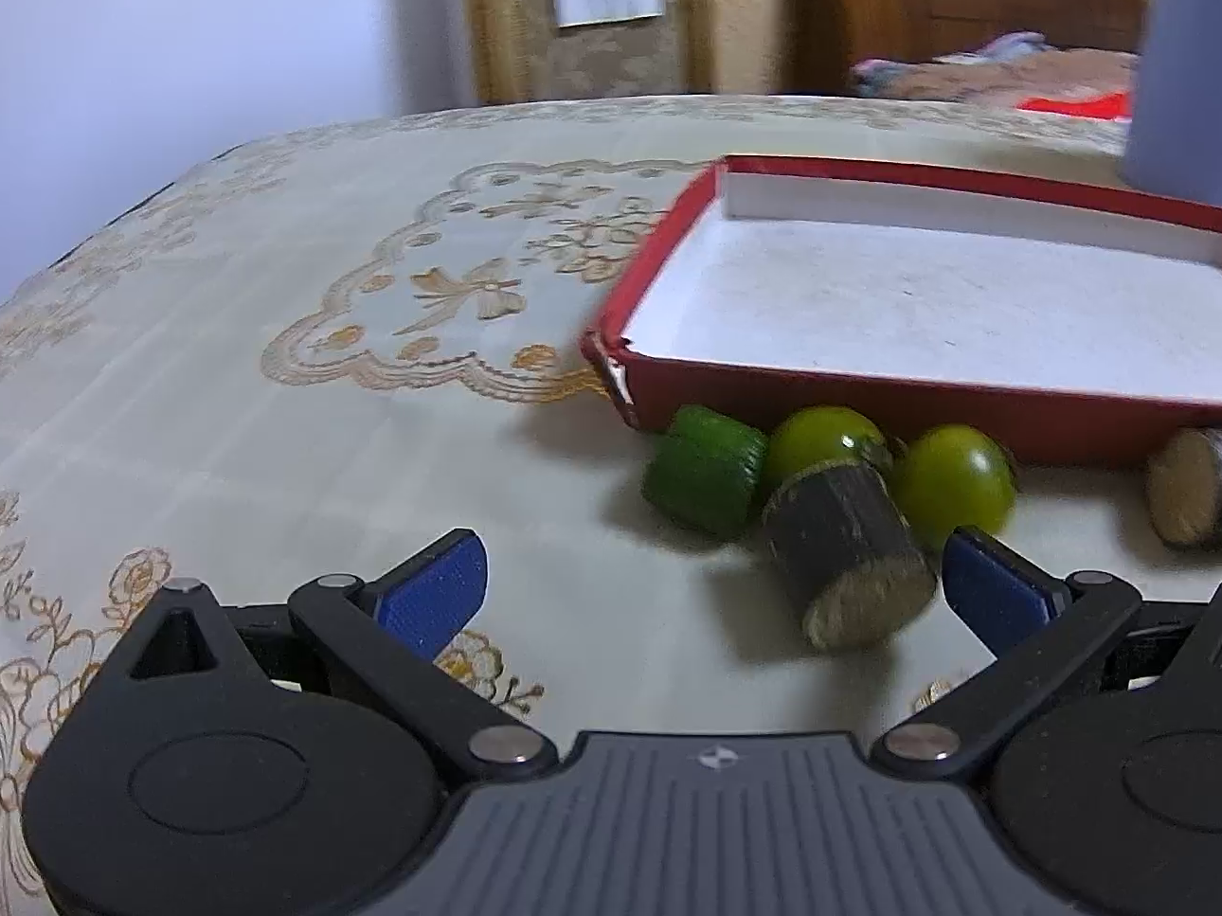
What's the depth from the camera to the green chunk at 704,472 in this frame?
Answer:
18.5 cm
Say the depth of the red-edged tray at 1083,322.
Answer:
28.2 cm
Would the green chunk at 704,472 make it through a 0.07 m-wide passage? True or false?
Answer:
True
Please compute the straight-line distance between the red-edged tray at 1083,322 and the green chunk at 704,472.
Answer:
19.7 cm
